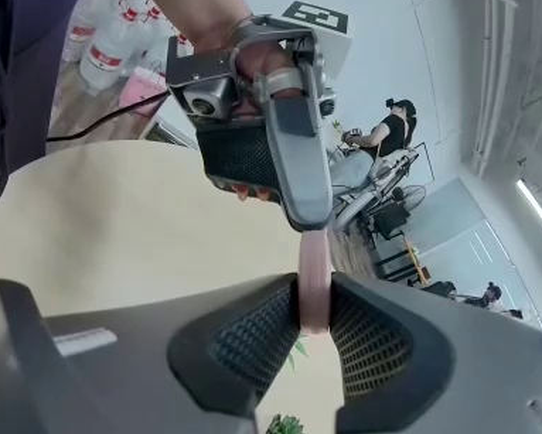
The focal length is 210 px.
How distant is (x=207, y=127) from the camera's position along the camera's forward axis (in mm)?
172

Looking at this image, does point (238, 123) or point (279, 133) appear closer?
point (279, 133)

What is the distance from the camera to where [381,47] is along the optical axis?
54.64 inches

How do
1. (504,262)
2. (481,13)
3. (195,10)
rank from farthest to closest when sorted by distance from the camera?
(504,262) > (481,13) > (195,10)

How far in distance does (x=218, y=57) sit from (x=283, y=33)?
0.052 metres

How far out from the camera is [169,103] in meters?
1.149

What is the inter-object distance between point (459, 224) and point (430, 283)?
4.336 feet

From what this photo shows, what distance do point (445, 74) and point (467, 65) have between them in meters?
0.404

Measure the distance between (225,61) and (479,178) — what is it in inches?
203.21

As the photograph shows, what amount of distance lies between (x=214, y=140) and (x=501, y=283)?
16.127 ft

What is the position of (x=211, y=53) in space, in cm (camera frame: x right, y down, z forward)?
(-5.2, -12.1, 13.5)

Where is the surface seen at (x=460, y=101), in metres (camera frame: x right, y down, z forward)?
(2.632, -1.548, 1.951)

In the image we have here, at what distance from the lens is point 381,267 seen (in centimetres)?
384.5

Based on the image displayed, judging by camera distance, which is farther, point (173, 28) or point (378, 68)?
point (378, 68)

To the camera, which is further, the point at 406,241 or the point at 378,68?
the point at 406,241

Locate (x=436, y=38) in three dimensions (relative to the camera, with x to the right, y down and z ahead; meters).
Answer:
(1.621, -1.769, 1.253)

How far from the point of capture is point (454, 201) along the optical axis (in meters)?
3.369

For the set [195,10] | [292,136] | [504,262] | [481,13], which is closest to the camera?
[292,136]

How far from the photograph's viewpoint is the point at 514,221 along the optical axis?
2.473m

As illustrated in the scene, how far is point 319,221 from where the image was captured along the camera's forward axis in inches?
4.59

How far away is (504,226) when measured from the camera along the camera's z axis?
2.607m

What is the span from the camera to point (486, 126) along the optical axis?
1.881 m

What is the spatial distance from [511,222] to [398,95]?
11.557ft
